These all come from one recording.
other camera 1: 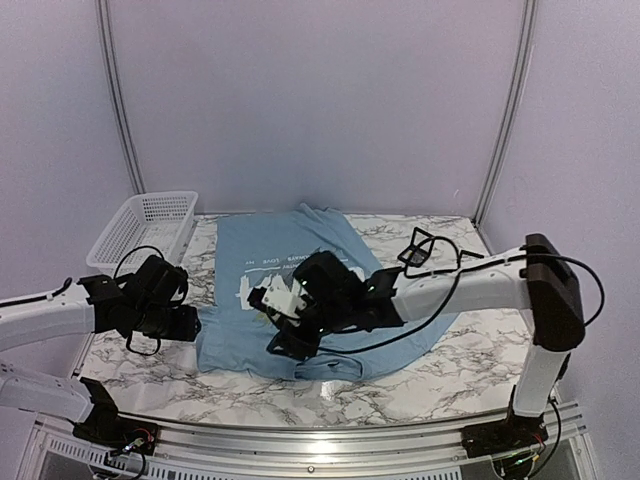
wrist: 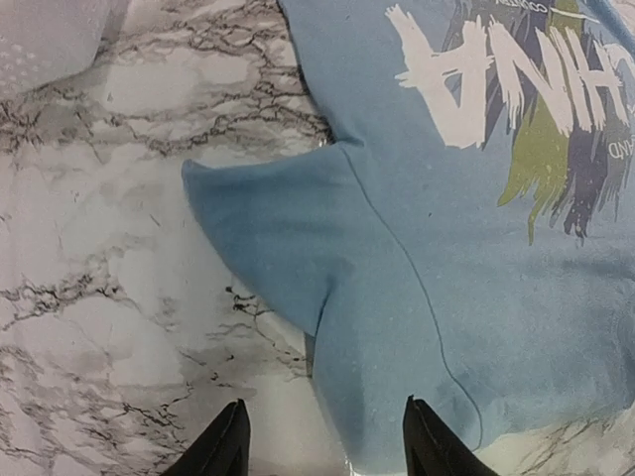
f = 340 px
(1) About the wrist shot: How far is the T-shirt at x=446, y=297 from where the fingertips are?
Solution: 10.6 centimeters
